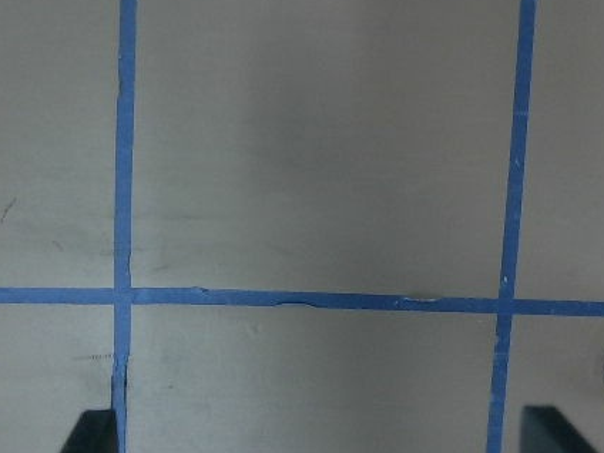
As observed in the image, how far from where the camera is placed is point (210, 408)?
42.3cm

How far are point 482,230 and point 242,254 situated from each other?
151 millimetres

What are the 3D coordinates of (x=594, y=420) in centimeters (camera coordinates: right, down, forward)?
(19.1, 12.6, 45.0)

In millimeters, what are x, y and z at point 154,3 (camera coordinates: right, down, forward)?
(-87, -132, 379)

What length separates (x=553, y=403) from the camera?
445 mm

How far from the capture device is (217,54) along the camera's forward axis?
1.273 feet

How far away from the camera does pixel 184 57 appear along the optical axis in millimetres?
386

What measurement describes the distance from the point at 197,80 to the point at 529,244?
0.231 meters

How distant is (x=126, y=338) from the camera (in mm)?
410

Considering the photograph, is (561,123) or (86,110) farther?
(561,123)

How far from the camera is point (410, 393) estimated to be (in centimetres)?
43.4

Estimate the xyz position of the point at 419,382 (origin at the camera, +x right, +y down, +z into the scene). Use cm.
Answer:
(7.5, 9.9, 43.3)

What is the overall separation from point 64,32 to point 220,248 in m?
0.160

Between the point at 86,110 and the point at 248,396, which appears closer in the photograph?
the point at 86,110

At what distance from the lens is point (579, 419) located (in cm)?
44.9

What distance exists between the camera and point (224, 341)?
1.366ft

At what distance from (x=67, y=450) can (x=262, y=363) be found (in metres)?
0.298

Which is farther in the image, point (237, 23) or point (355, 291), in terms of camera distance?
point (355, 291)

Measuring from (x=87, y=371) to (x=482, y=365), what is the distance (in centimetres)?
25.0

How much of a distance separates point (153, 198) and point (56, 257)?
0.069 meters

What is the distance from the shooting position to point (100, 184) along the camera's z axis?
39.4 cm
